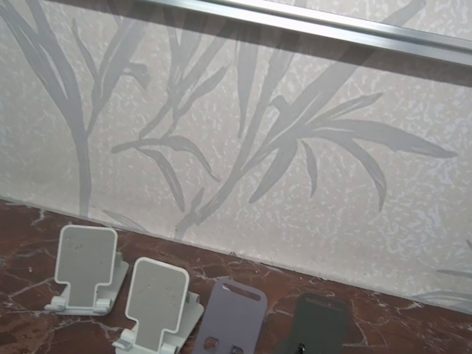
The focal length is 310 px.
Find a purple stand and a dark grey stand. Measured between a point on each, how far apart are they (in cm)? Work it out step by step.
Purple stand: at (230, 339), depth ≈ 31.5 cm
Dark grey stand: at (312, 344), depth ≈ 34.6 cm
Offset in the image plane ≈ 8.8 cm
Depth offset = 34.6 − 31.5 = 3.1 cm
Straight-line distance = √(offset in the image plane² + depth offset²) = √(8.8² + 3.1²) = 9.3 cm
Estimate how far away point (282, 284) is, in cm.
53.0
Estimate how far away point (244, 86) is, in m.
0.535
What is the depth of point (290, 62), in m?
0.514
